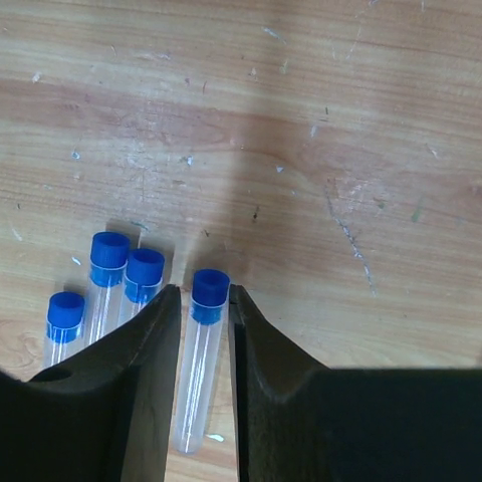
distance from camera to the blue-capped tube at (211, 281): 6 inches
